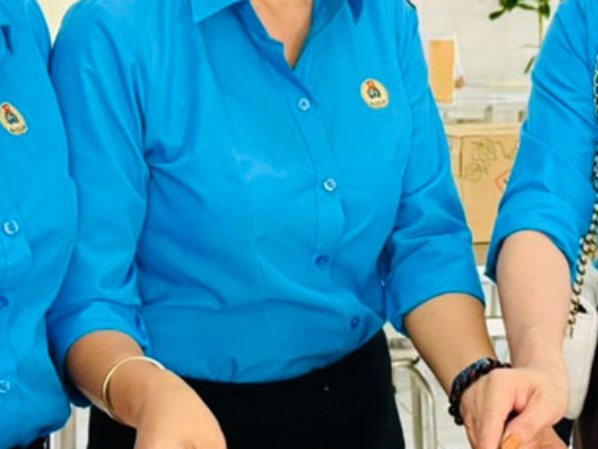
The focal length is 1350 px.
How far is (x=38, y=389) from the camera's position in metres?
1.43

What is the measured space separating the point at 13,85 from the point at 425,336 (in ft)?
1.95

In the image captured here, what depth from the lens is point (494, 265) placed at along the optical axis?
169cm

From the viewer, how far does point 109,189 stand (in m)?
1.50

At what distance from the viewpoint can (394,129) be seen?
1.68m

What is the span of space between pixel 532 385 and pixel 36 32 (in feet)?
2.25

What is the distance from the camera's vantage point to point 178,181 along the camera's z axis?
61.1 inches

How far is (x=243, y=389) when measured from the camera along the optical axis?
162cm

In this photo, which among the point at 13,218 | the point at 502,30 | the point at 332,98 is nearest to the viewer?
the point at 13,218

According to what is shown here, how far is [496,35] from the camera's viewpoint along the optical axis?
11031mm

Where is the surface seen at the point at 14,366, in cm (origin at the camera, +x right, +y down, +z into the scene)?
(-28, 14, 140)

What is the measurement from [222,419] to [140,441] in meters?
0.31

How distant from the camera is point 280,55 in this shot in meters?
1.61

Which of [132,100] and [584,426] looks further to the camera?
[584,426]

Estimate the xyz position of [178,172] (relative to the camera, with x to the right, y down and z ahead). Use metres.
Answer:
(-0.14, -0.06, 1.55)

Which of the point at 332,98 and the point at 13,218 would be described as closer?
the point at 13,218

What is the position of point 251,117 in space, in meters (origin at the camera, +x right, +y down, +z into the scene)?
(-0.06, -0.13, 1.58)

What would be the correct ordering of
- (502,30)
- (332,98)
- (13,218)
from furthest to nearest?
1. (502,30)
2. (332,98)
3. (13,218)

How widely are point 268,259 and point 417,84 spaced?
0.36 meters

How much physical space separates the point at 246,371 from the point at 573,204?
45 centimetres

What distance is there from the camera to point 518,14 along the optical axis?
11000 mm

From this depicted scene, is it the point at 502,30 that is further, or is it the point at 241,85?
the point at 502,30

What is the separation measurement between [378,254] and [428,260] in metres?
0.06
